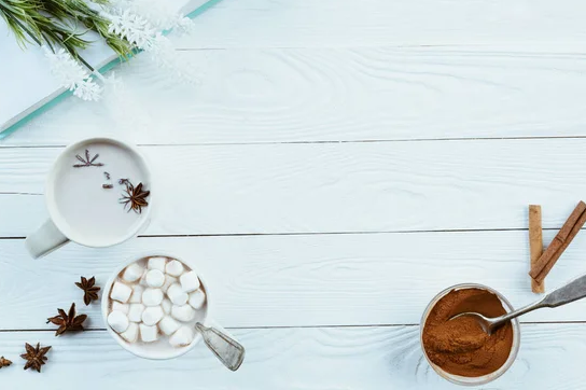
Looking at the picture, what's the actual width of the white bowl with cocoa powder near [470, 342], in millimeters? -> Maybe 82 mm.
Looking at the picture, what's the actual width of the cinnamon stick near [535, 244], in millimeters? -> Maybe 10 mm.
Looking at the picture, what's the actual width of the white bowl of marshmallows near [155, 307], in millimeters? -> Maybe 85 mm.
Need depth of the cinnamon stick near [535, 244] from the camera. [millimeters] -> The cinnamon stick near [535, 244] sits about 907 mm away.
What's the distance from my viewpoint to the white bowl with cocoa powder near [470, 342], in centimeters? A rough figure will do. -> The white bowl with cocoa powder near [470, 342] sits about 87 cm away.
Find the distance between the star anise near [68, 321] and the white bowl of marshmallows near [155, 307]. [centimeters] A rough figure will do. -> Roughly 9 cm.
